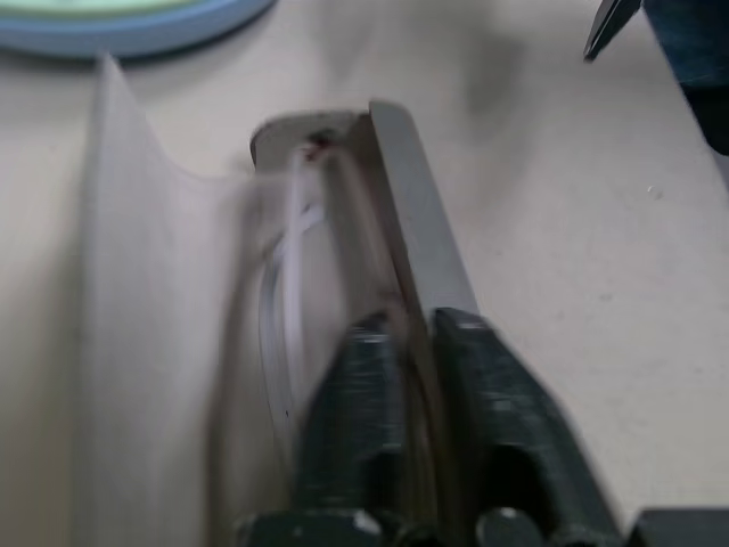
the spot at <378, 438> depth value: 6 centimeters
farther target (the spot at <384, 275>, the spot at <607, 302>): the spot at <607, 302>
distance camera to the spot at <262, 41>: 21 centimeters
